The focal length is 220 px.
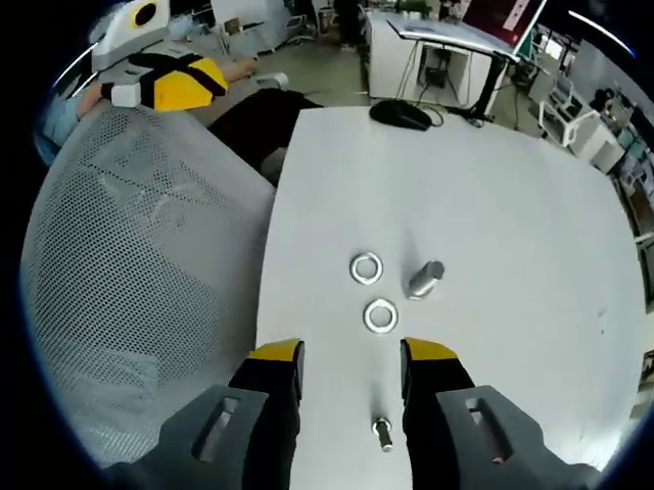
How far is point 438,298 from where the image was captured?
214 mm

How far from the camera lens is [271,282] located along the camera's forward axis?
0.767ft

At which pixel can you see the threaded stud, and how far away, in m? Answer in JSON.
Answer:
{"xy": [424, 278], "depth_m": 0.170}

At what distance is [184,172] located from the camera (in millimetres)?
177

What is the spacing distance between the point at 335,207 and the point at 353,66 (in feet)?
9.21

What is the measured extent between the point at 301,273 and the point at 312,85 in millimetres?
2351

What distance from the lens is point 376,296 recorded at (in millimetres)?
221

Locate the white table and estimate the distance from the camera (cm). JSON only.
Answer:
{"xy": [480, 184], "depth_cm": 27.5}

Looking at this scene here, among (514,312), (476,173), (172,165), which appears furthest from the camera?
(476,173)

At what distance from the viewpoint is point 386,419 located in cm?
16.5

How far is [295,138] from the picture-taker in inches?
13.15

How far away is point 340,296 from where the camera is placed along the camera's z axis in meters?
0.22

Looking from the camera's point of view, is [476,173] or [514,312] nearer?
[514,312]

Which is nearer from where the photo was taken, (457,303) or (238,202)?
(457,303)

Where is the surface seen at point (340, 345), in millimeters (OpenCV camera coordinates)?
(-1, 102, 202)

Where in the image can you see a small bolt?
(383, 433)

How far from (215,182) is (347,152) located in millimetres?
196

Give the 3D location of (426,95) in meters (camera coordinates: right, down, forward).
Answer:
(0.784, -1.389, 1.546)

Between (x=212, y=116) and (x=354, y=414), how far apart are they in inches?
35.41

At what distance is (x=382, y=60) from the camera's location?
1.20 m
